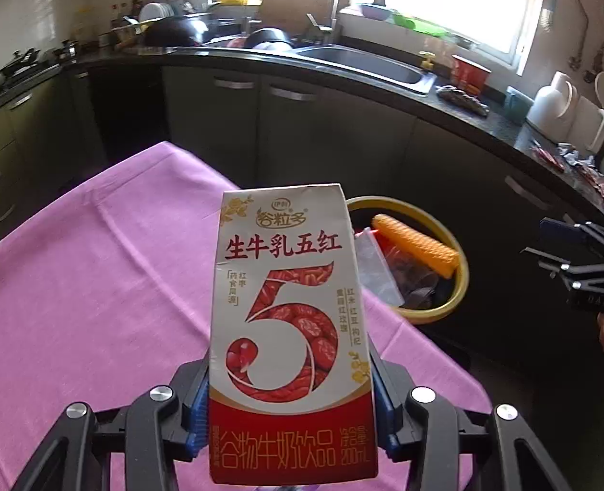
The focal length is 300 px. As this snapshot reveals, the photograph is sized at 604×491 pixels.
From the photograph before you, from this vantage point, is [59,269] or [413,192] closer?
[59,269]

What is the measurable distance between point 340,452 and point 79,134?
1.934m

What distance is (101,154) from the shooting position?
135.1cm

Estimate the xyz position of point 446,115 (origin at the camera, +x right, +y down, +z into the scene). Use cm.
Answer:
(30.7, -28.0, 53.1)

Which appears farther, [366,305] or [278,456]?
[366,305]

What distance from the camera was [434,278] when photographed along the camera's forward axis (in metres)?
0.415

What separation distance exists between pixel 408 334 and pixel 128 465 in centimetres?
27.0

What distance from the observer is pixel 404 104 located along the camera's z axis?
1.854 ft

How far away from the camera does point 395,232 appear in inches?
16.61

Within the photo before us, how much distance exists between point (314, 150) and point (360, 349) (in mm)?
731

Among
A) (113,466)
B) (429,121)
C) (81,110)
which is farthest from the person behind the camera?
(81,110)

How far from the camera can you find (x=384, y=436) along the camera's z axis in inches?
2.61

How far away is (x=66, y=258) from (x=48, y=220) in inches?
3.07

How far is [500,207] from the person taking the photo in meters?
0.585

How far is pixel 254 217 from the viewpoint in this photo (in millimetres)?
115

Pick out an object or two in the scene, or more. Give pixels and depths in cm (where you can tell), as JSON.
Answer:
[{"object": "milk carton", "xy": [289, 335], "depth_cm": 9.0}, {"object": "orange foam net", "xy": [414, 244]}, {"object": "dark cabinets", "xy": [342, 134], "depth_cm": 68.9}, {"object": "pink tablecloth", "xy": [68, 263], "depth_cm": 27.0}, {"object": "bin", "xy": [459, 258], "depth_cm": 41.2}]

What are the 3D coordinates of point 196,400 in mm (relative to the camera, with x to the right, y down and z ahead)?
(-30, 45, 73)

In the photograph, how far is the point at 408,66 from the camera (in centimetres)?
85.0
